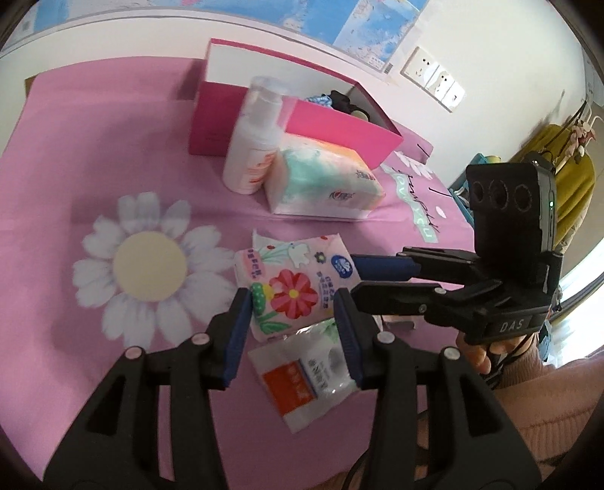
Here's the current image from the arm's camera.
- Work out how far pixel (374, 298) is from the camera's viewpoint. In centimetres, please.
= 11.0
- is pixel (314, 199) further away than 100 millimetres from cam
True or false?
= True.
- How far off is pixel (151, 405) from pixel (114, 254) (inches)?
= 5.5
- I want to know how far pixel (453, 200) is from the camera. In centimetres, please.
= 50.1
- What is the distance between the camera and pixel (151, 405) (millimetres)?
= 48
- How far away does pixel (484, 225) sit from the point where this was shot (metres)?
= 0.113
